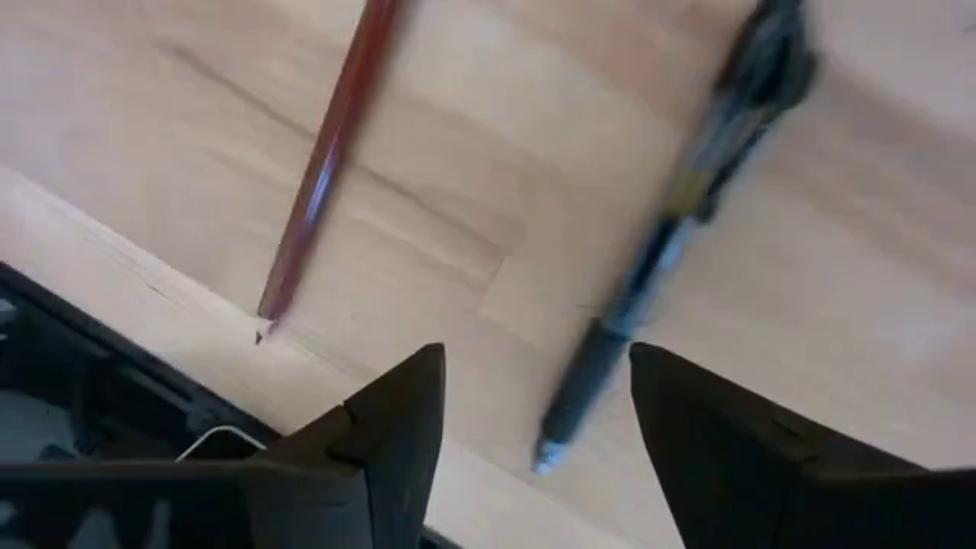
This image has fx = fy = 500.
**Question:** With x set to the brown pencil at (324, 168)'s center column, would img[:, x:] contain the black pen at (656, 260)'s center?
**Answer:** Yes.

**Question:** Asked to hand over the right-hand one of the two as seen in the picture, which would you give, the brown pencil at (324, 168) or the black pen at (656, 260)?
**Answer:** The black pen.

